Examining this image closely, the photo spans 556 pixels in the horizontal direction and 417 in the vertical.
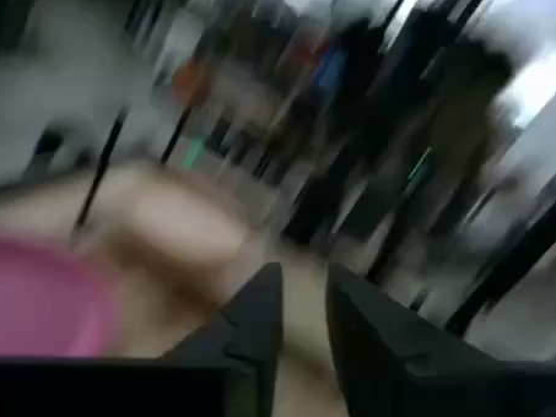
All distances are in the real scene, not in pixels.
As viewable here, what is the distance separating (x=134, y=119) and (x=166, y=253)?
10.767ft

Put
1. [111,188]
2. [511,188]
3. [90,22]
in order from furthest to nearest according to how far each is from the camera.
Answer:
[90,22] > [511,188] > [111,188]

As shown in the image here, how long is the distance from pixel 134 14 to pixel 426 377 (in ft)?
17.860

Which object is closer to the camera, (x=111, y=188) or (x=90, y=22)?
(x=111, y=188)

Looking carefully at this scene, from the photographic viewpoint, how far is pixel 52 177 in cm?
58.2

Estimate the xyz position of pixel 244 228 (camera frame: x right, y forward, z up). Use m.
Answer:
(-0.056, 0.675, -0.034)

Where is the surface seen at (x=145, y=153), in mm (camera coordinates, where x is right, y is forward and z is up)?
(-272, 811, 112)

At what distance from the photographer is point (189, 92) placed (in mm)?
4317

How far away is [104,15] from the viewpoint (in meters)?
4.714

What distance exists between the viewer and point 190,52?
4.286 m

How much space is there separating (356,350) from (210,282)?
44.6cm

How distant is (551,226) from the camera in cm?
69.2

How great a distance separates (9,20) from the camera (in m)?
2.924

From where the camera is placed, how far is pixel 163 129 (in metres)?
3.651

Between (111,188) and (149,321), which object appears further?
(111,188)

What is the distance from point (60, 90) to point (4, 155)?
1.256 metres

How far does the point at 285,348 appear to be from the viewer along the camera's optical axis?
0.550 metres

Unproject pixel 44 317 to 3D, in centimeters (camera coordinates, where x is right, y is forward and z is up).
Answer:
(-23.4, 39.2, -10.9)

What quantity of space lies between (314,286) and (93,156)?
42.9cm

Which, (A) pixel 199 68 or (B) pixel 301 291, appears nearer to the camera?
(B) pixel 301 291

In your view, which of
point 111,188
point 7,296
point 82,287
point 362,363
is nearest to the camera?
point 362,363

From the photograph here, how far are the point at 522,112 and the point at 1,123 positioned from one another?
3672 mm

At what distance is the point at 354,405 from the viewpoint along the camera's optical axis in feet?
0.264
